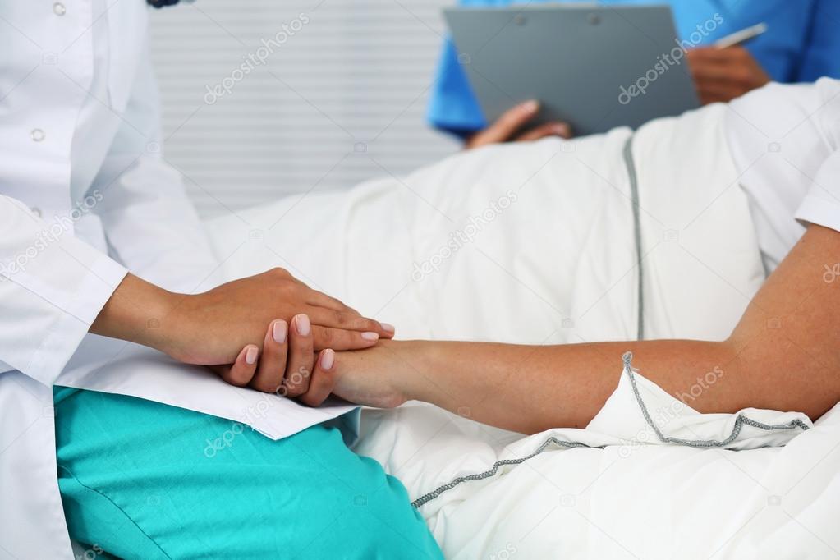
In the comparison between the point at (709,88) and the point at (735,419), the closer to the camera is the point at (735,419).
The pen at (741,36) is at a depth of 1.71 meters.
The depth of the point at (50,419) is 1.12 meters.
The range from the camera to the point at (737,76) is 1.77 meters.
